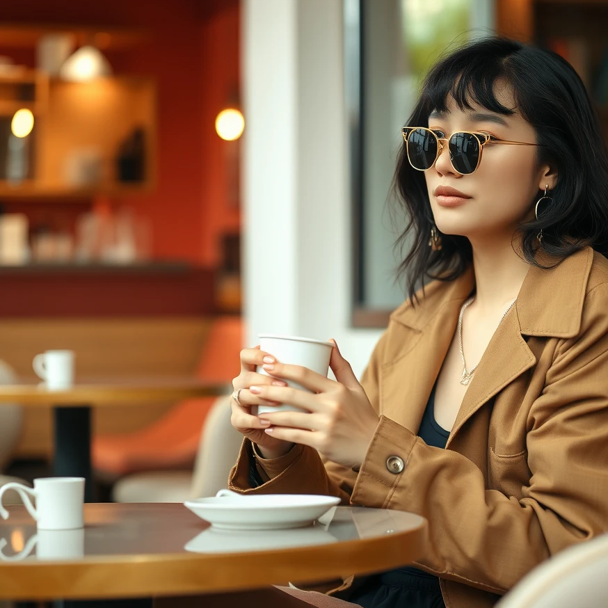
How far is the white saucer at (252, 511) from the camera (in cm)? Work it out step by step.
Edge pixels: (183, 503), (339, 503)
Physical span ≈ 17.0 cm
Span in the image = 339 - 183 = 156 px
Focal length ≈ 1140 px
Distance = focal length · physical span / span in the image = 1140 · 17.0 / 156 = 124.2 cm
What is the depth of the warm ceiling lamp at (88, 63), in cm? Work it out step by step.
Edge pixels: (60, 69), (111, 69)
Physical span ≈ 36.6 cm
Span in the image = 111 - 60 = 51 px
Distance = focal length · physical span / span in the image = 1140 · 36.6 / 51 = 818.1 cm
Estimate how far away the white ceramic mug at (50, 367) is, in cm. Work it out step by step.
Edge pixels: (32, 367), (74, 367)
Physical span ≈ 11.8 cm
Span in the image = 74 - 32 = 42 px
Distance = focal length · physical span / span in the image = 1140 · 11.8 / 42 = 320.3 cm
